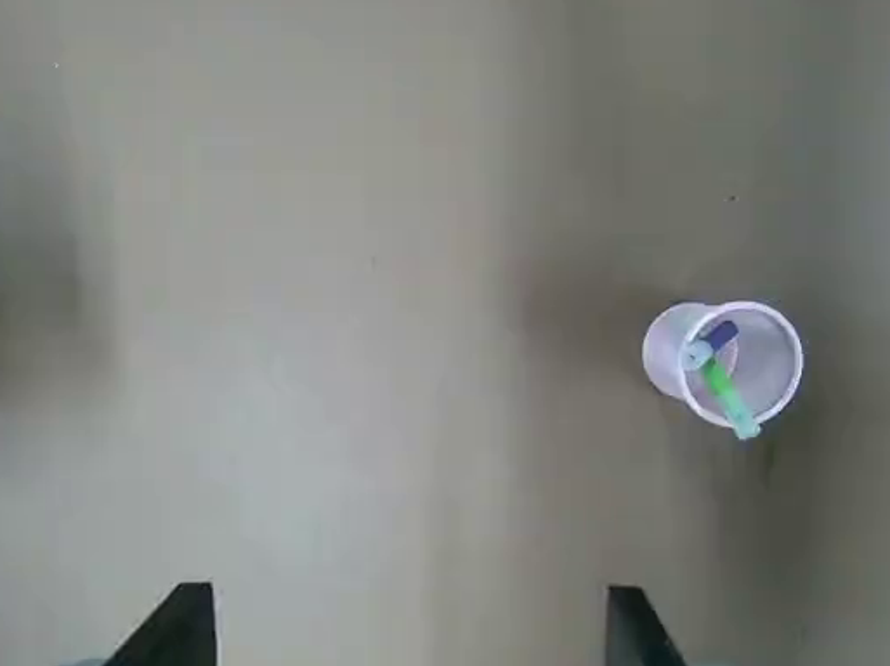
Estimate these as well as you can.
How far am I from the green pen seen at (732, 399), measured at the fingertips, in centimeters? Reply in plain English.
The distance from the fingertips to the green pen seen at (732, 399) is 38.2 centimeters.
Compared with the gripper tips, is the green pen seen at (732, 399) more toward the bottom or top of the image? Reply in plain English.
The green pen seen at (732, 399) is nearer the top of the image than the gripper tips.
